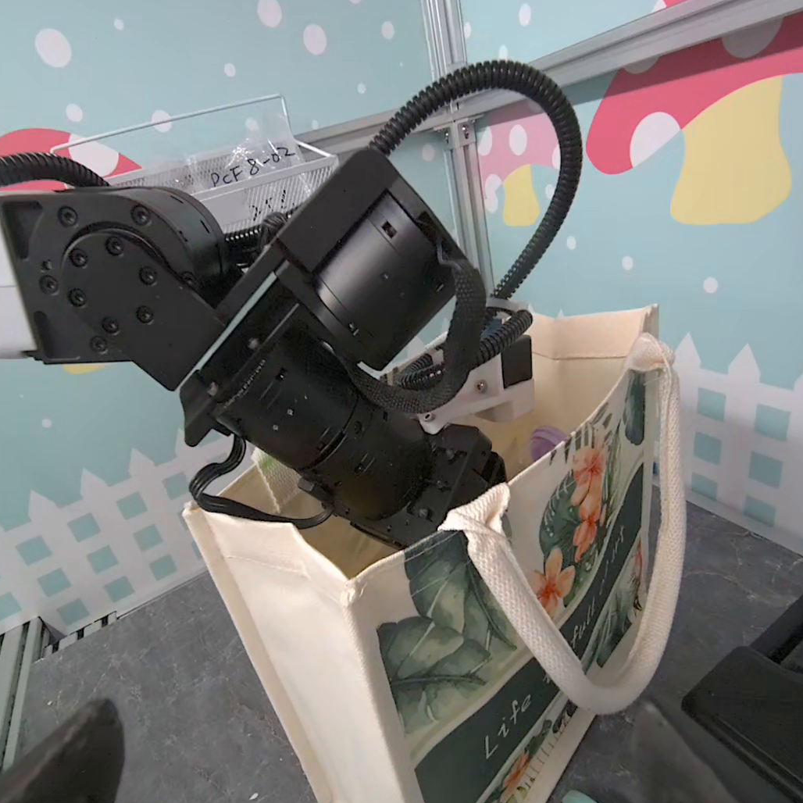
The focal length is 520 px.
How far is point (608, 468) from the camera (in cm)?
29.3
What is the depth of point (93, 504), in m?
0.670
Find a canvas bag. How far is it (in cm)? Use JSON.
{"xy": [430, 656], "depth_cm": 25.0}
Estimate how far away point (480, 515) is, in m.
0.222
